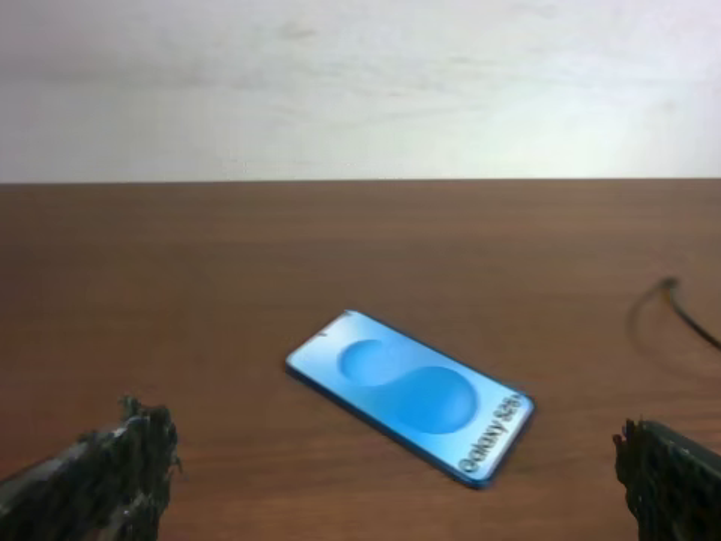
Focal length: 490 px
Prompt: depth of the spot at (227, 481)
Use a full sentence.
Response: The spot at (227, 481) is at a depth of 27.7 cm.

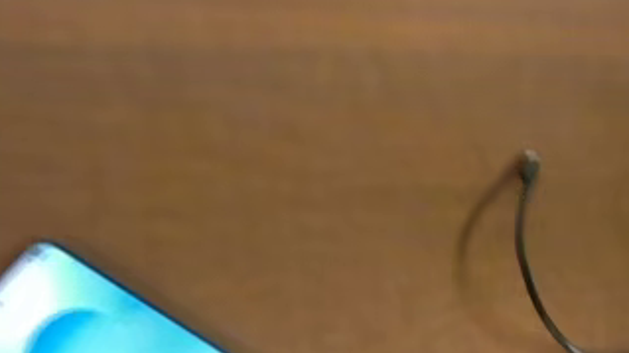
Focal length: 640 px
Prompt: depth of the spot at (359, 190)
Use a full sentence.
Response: The spot at (359, 190) is at a depth of 38.6 cm.

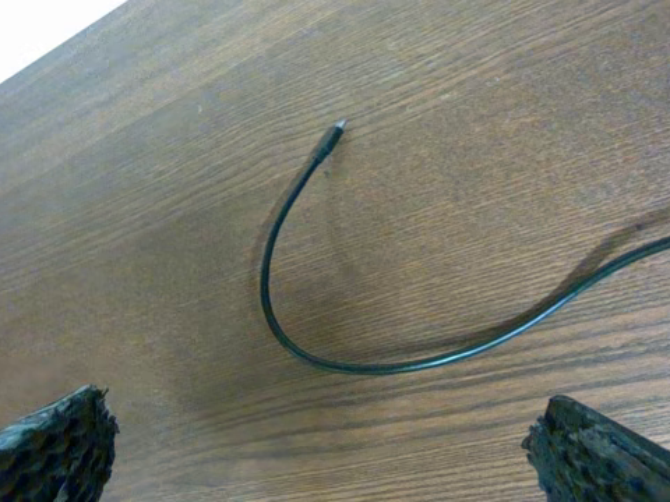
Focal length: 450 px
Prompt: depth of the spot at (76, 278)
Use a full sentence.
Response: The spot at (76, 278) is at a depth of 34.0 cm.

